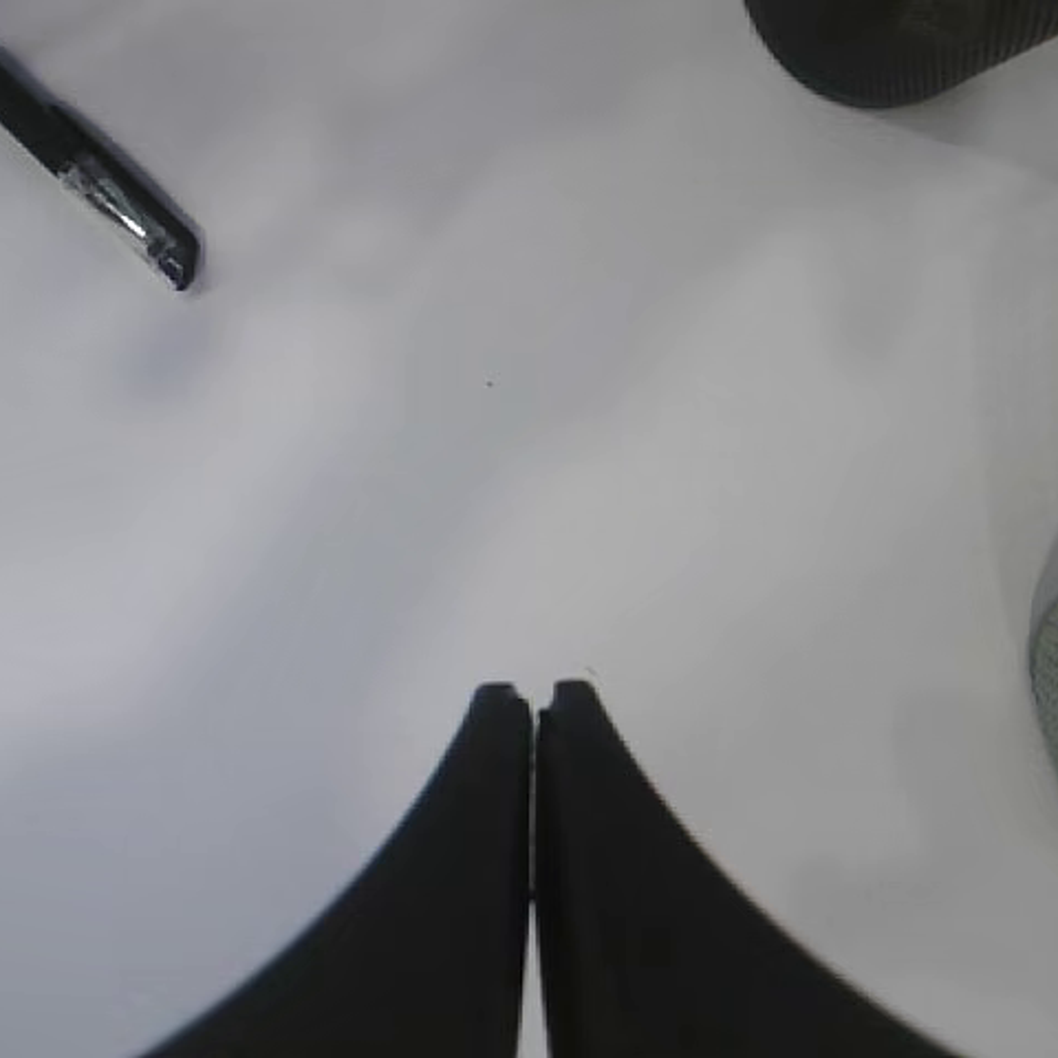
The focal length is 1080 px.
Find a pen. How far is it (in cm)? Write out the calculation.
Location: (73, 175)
Edges: (30, 156), (72, 111)
Size in the image = sqrt((72 - 30)^2 + (156 - 111)^2) = 62 px
True size ≈ 1.5 cm
Distance = focal length * true size / size in the image = 1080 * 1.5 / 62 = 26.1 cm
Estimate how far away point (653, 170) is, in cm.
29.2
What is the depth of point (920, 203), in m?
0.303
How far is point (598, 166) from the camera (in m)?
0.289
